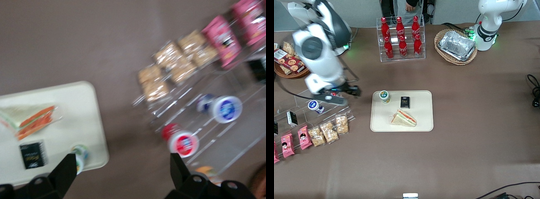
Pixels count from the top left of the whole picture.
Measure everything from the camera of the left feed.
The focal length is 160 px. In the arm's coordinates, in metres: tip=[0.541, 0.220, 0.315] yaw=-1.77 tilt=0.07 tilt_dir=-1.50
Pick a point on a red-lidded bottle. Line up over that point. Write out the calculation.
Red-lidded bottle: at (181, 142)
Spot straight below the gripper: (125, 105)
Error right in the image ~ 0.113 m
Error up in the image ~ -0.057 m
Image right, in the arm's axes = (cos(yaw), sin(yaw)) = (cos(-1.77), sin(-1.77)) = (-0.198, -0.980)
Image up, in the arm's axes = (-sin(yaw), cos(yaw)) = (0.980, -0.198)
Move = error right * image right + error up * image up = 0.113 * (-0.198, -0.980) + (-0.057) * (0.980, -0.198) = (-0.078, -0.099) m
New position = tip + move = (0.541, 0.220) + (-0.078, -0.099) = (0.463, 0.121) m
Distance to move = sqrt((-0.078)**2 + (-0.099)**2) = 0.126 m
Lined up to begin with (within 0.02 m)? 0.126 >= 0.02, so no
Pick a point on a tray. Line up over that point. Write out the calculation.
Tray: at (75, 116)
Spot straight below the gripper: (125, 105)
Error right in the image ~ -0.147 m
Error up in the image ~ -0.027 m
Image right, in the arm's axes = (cos(yaw), sin(yaw)) = (cos(-1.77), sin(-1.77)) = (-0.198, -0.980)
Image up, in the arm's axes = (-sin(yaw), cos(yaw)) = (0.980, -0.198)
Move = error right * image right + error up * image up = -0.147 * (-0.198, -0.980) + (-0.027) * (0.980, -0.198) = (0.003, 0.149) m
New position = tip + move = (0.541, 0.220) + (0.003, 0.149) = (0.544, 0.369) m
Distance to move = sqrt(0.003**2 + 0.149**2) = 0.149 m
Lined up to begin with (within 0.02 m)? 0.149 >= 0.02, so no
